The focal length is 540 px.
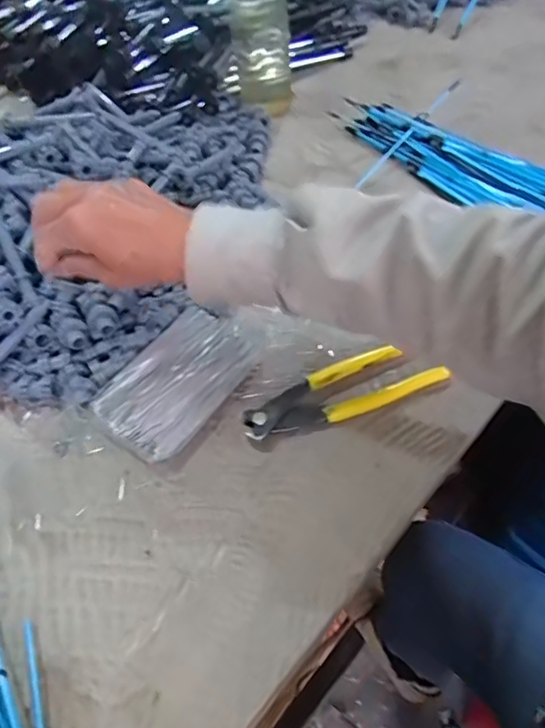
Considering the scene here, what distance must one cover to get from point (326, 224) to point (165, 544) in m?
0.233

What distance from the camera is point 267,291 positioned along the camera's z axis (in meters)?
0.351

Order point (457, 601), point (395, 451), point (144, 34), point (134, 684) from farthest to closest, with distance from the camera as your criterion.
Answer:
point (144, 34) → point (457, 601) → point (395, 451) → point (134, 684)

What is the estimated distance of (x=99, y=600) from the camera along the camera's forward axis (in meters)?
0.345

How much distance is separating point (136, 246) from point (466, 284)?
0.655ft

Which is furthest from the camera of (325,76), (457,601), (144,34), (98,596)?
(325,76)

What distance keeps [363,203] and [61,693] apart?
1.117 ft

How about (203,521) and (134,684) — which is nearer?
(134,684)

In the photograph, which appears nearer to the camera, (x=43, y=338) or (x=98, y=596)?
(x=98, y=596)

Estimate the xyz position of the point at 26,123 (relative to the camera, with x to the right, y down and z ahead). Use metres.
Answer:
(-0.249, -0.243, 0.546)

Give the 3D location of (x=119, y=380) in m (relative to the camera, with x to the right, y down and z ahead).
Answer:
(-0.123, 0.013, 0.432)

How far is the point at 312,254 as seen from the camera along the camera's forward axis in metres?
0.311

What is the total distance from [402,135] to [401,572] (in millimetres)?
471

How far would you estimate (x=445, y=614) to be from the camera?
20.47 inches

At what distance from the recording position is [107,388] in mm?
428

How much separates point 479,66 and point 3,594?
784 millimetres

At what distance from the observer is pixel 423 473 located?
15.00 inches

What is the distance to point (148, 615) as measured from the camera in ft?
1.104

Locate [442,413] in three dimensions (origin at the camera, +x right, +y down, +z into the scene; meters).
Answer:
(0.128, 0.037, 0.404)

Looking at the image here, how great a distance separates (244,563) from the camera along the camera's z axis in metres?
0.352

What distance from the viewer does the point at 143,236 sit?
0.338 m

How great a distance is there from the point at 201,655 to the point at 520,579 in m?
0.352

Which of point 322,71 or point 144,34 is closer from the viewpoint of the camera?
point 144,34
